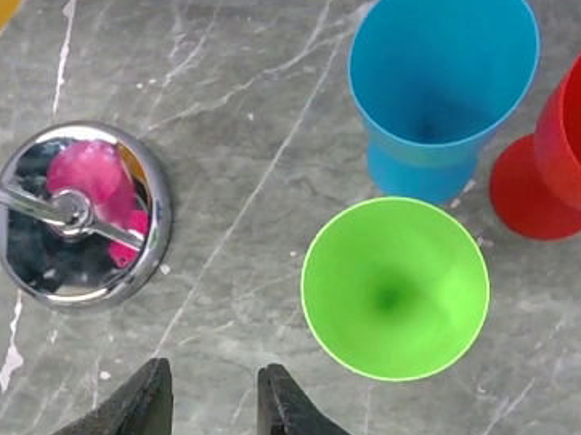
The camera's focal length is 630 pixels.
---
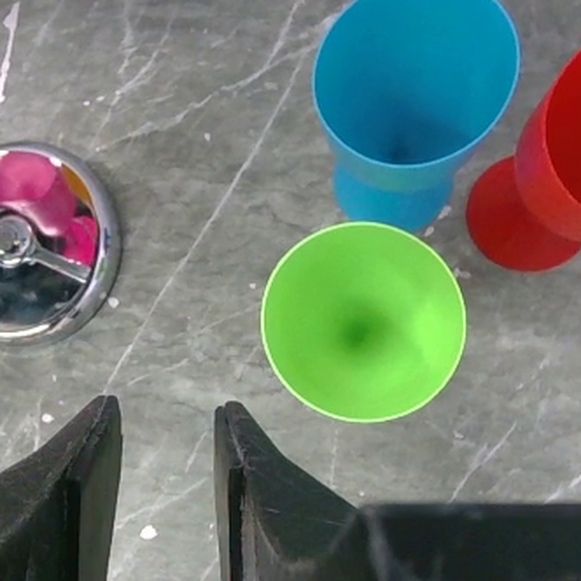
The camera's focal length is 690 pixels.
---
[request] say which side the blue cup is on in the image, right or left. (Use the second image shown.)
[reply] right
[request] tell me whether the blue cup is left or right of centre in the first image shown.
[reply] right
